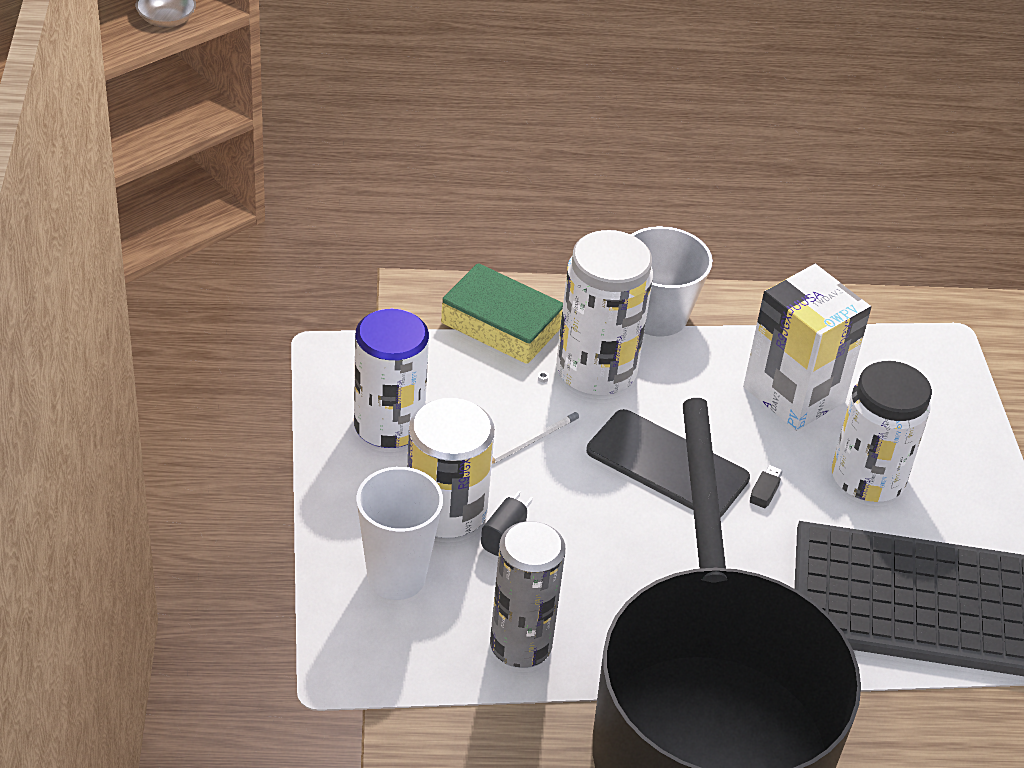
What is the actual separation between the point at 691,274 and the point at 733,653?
45.1 cm

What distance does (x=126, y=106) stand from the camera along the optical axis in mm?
2767

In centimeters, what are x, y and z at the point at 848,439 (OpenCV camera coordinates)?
(30.5, 5.0, 172.7)

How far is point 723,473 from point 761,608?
22.6 cm

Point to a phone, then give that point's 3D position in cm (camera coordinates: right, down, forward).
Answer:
[660,459], at (13.8, 7.0, 177.0)

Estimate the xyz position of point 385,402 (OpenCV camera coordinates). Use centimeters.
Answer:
(-11.4, 1.7, 172.0)

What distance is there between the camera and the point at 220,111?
2774mm

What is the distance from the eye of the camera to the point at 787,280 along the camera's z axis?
70.11 inches

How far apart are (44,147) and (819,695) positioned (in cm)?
75.9

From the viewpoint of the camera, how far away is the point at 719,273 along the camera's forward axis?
2899 millimetres

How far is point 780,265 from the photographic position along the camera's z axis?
2922 mm

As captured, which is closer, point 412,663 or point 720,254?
point 412,663

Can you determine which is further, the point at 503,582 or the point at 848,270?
the point at 848,270

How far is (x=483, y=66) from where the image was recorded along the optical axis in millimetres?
3235

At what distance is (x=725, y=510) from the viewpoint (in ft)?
5.694

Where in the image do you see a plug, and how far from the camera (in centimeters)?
(502, 521), 166.8 centimeters

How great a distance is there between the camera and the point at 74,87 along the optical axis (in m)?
1.616

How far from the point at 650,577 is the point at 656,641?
0.344ft

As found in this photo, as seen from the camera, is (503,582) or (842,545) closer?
(503,582)
